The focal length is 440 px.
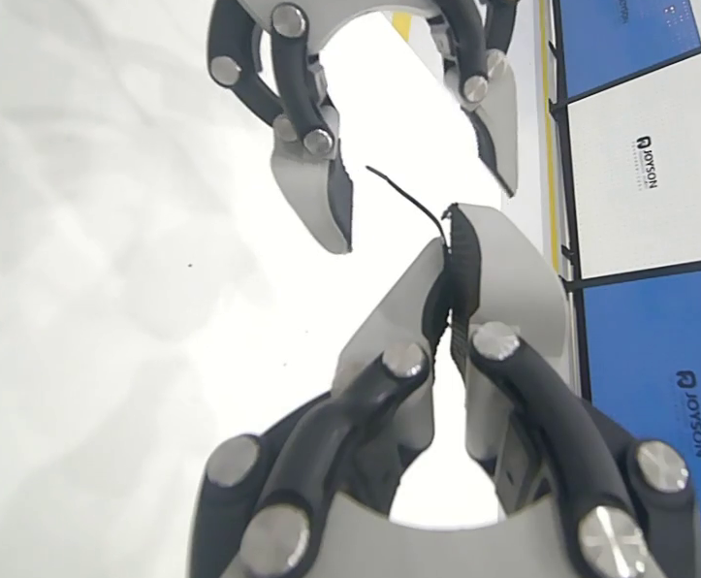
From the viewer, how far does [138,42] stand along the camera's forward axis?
280 mm

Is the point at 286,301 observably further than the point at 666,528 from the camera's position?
Yes

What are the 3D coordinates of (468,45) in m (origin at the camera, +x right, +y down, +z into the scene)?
(0.036, -0.077, 0.124)

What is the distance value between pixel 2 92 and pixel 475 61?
0.749ft

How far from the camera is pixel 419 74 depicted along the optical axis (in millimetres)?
427

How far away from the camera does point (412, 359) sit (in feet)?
0.28

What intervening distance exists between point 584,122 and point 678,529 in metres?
2.50

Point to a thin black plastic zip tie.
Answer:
(408, 197)

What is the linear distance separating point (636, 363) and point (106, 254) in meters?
1.84

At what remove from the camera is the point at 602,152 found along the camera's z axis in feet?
6.29

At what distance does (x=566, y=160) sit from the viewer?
6.764 feet

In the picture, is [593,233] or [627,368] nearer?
[627,368]

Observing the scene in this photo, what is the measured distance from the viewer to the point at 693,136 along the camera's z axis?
1.58m

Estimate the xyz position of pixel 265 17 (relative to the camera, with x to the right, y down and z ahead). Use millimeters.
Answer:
(-23, -75, 124)

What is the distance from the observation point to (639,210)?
171.7 centimetres

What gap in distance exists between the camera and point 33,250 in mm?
251

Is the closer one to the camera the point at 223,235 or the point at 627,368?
the point at 223,235

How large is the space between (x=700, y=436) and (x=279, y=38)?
184.2 centimetres
